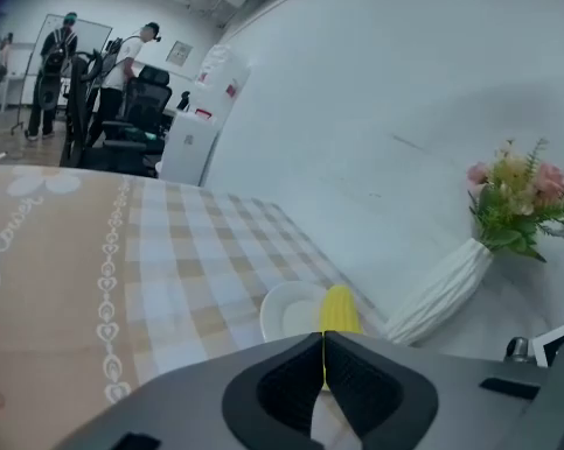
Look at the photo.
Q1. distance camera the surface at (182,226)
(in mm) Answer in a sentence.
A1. Its depth is about 268 mm.

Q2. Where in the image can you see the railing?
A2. I can't find the railing in this picture.

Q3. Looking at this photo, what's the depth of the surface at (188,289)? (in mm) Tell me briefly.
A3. Approximately 180 mm.

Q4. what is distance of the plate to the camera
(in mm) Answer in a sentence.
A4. The depth is 212 mm.

